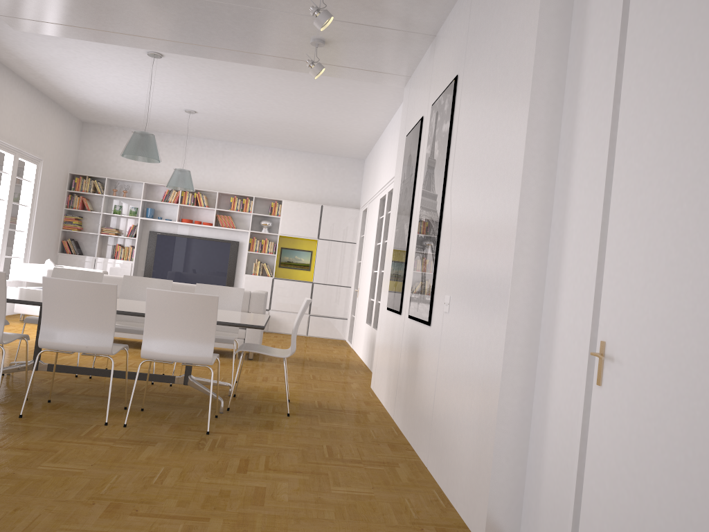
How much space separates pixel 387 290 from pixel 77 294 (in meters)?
3.17

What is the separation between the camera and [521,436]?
2796 millimetres

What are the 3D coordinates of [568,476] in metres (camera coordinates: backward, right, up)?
(-2.39, 0.84, -0.87)

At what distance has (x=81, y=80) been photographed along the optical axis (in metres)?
8.70

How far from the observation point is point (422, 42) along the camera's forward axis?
552 cm

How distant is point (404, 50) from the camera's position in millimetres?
5760

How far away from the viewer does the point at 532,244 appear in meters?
2.83

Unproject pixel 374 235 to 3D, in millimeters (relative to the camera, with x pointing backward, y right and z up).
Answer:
(-9234, 297, 260)

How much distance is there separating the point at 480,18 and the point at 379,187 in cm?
548

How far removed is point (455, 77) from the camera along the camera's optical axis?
14.3ft

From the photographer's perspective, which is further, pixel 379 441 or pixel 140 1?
pixel 140 1

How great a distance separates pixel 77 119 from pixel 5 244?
3222mm

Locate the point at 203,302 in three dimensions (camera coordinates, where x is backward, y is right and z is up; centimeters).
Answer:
(-407, -100, -33)

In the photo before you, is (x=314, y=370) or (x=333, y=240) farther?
(x=333, y=240)

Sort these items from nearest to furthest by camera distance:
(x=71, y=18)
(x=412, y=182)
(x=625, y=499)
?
(x=625, y=499) < (x=412, y=182) < (x=71, y=18)

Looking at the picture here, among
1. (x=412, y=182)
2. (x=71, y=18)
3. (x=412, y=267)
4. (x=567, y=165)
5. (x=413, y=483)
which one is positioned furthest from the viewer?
(x=71, y=18)

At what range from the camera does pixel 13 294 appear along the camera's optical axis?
4.78m

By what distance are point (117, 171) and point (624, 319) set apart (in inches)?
434

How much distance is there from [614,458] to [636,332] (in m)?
0.43

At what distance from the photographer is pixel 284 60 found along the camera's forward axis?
6.40 meters

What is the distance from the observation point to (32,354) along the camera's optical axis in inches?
248

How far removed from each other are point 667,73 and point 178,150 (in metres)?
10.7
